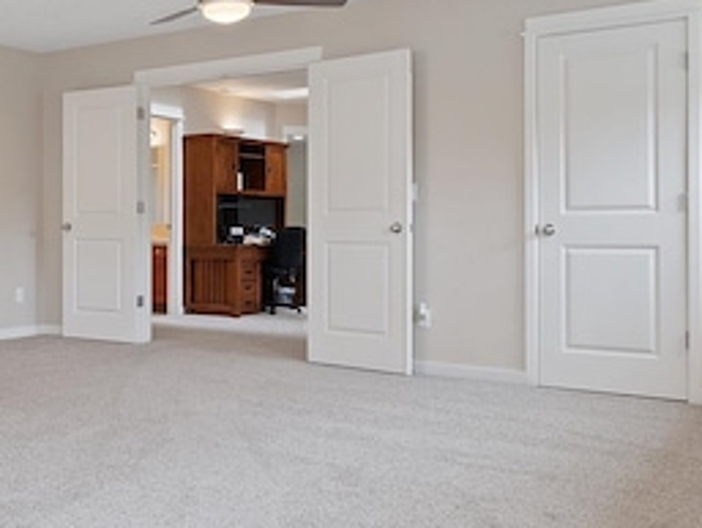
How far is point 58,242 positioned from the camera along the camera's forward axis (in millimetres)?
7196

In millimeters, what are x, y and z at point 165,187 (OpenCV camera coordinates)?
(-2206, -903, 9468)

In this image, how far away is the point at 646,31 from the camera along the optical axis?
5.15 m

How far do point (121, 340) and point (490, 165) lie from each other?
3.31m

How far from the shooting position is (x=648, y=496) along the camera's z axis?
11.1 ft

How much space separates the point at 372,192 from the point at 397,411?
178 cm

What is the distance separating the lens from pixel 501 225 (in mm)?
5588

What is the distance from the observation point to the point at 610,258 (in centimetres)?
529

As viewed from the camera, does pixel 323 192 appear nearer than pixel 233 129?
Yes

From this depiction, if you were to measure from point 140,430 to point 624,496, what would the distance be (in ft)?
6.78

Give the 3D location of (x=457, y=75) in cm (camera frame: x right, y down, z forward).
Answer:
(66, -126, 567)

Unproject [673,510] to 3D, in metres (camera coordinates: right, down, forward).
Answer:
(1.07, 0.85, 3.25)

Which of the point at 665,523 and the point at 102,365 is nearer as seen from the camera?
the point at 665,523

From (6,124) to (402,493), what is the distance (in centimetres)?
529

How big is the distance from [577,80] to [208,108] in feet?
17.6

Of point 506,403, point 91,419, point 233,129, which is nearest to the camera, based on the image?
point 91,419

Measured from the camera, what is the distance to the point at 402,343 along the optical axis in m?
5.74

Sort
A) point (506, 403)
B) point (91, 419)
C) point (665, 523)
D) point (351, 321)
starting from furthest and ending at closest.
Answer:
point (351, 321), point (506, 403), point (91, 419), point (665, 523)

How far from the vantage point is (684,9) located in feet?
16.5

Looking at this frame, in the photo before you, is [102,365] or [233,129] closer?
[102,365]

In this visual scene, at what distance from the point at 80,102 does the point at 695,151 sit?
4.64 meters

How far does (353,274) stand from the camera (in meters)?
5.93

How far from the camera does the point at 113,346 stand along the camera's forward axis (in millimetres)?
6600
